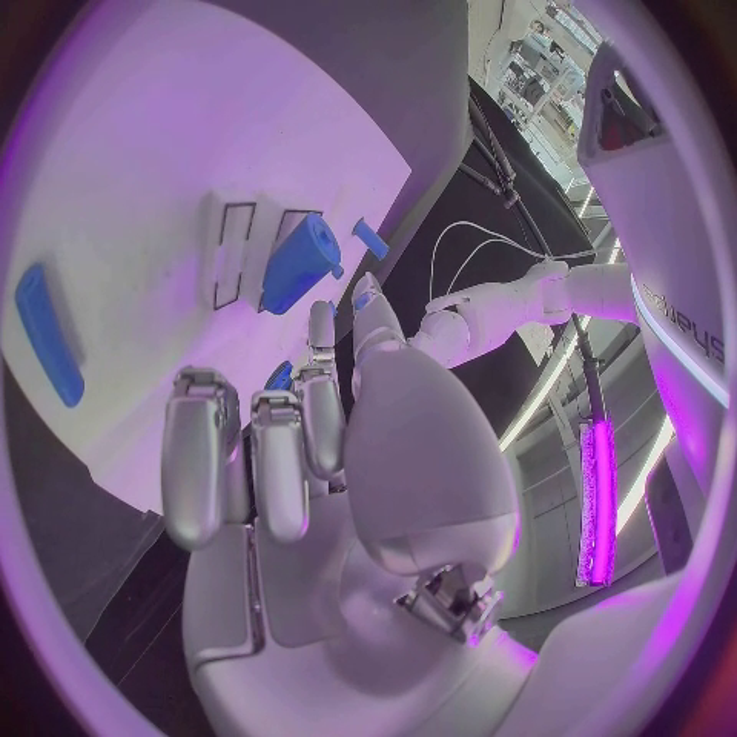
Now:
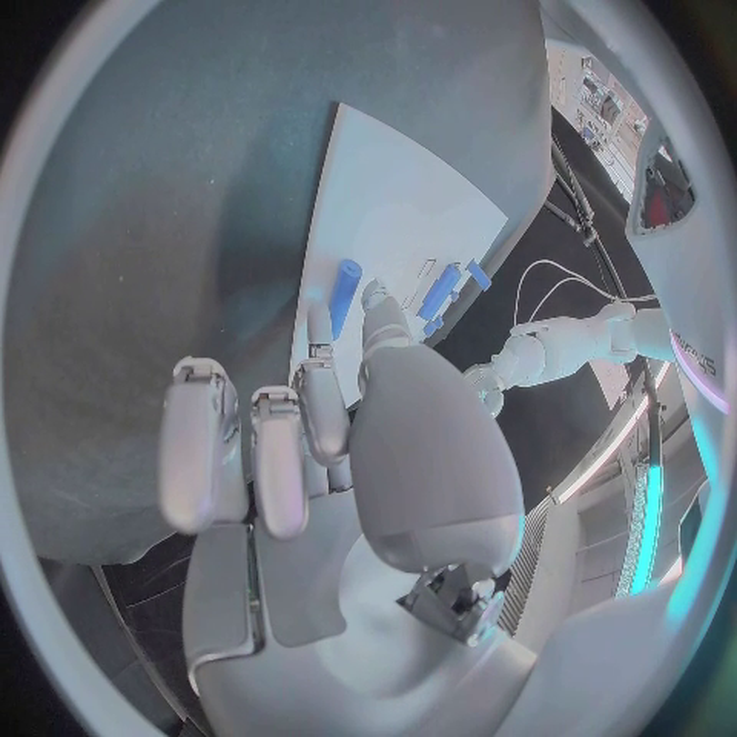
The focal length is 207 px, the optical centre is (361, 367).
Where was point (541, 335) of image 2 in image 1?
[462, 308]
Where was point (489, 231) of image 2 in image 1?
[383, 179]
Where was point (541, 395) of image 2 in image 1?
[466, 362]
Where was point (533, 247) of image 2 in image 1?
[448, 213]
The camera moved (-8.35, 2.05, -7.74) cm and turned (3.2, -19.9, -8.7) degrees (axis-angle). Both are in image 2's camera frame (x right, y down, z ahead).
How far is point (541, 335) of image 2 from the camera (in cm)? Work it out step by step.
Match in image 1: (462, 308)
Lens distortion: too large to triangulate
Estimated depth ≈ 34.6 cm
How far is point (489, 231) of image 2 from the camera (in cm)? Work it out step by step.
Match in image 1: (383, 179)
Lens distortion: too large to triangulate
Estimated depth ≈ 26.4 cm
